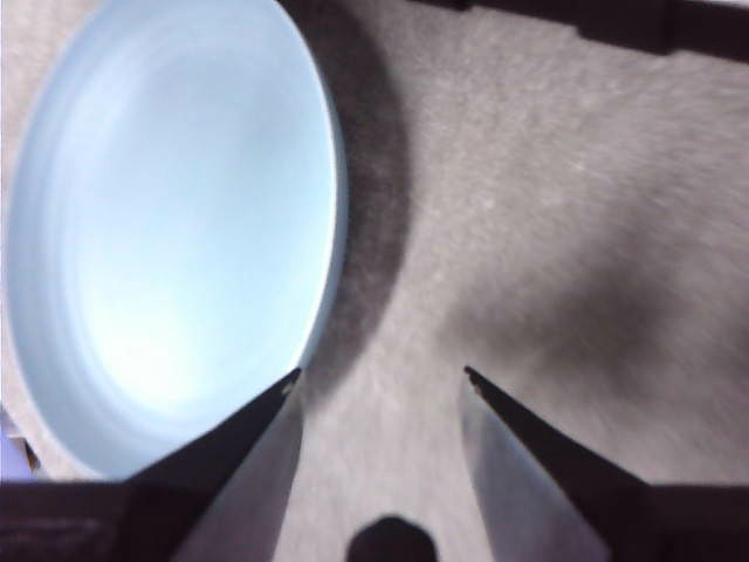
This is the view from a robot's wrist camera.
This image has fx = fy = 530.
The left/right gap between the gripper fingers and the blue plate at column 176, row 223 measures 90 mm to the left.
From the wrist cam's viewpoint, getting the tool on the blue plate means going up.
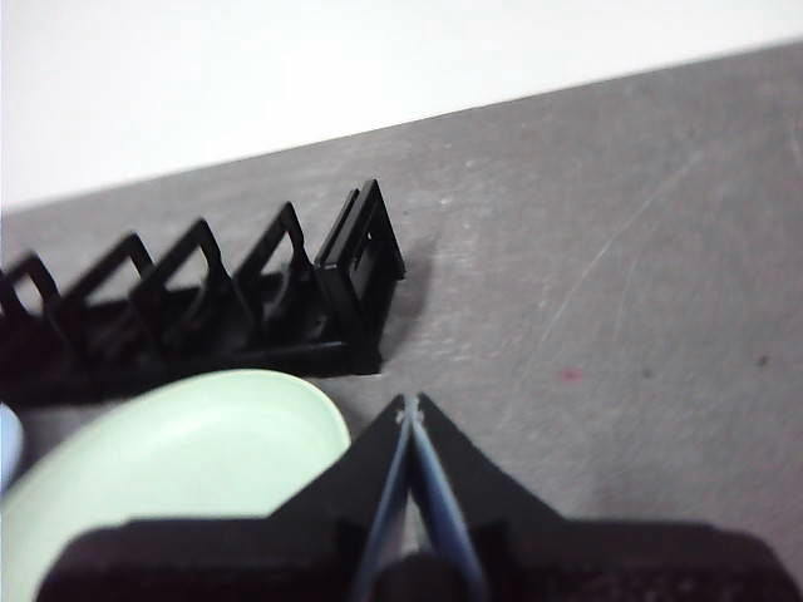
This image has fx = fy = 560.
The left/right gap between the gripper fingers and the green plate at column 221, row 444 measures 111 mm to the left.
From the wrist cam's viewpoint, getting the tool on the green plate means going down.
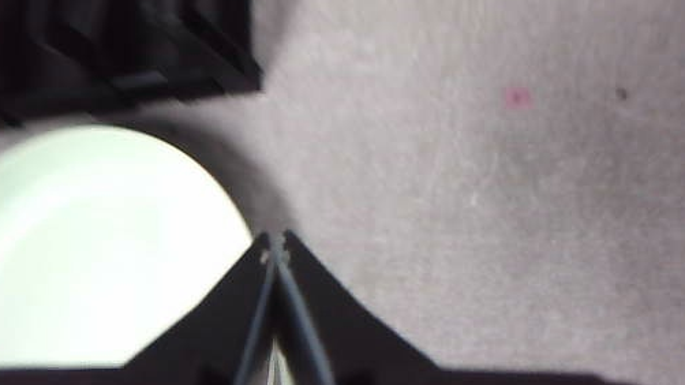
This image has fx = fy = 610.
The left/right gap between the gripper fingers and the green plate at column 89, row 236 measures 94 mm to the left.
